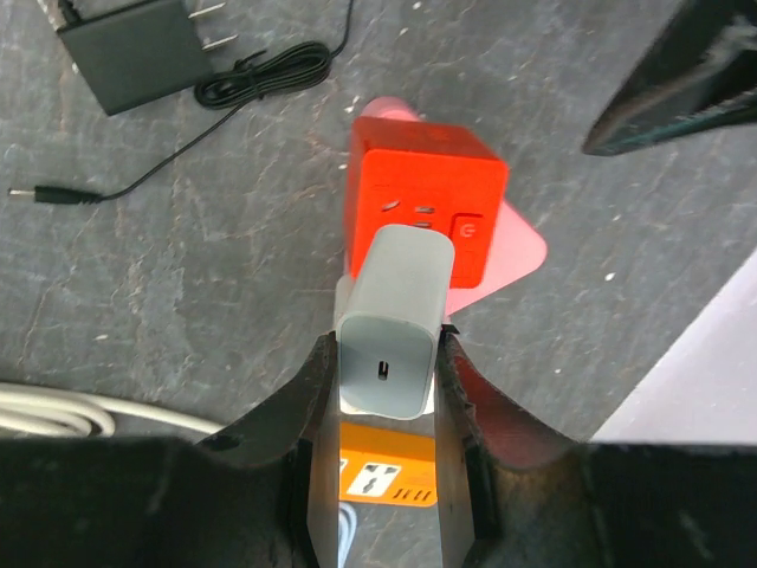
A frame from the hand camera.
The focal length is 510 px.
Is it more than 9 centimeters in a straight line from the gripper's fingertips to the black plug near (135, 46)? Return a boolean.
true

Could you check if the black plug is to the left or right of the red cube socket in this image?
left

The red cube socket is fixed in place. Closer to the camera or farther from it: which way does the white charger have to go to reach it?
farther

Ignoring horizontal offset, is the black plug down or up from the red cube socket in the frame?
up

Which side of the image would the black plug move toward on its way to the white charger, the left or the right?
right

